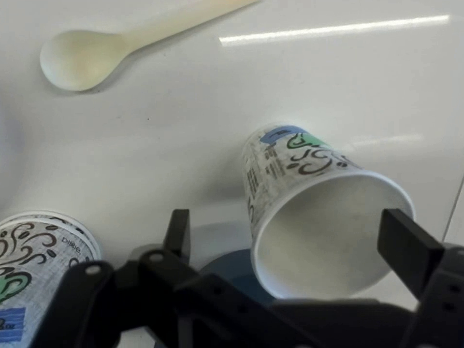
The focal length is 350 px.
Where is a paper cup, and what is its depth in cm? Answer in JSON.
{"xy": [317, 198], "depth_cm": 23.5}
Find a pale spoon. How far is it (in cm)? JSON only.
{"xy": [83, 53], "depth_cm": 22.9}
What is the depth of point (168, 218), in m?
0.303
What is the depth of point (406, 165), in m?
0.308
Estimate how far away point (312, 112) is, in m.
0.273
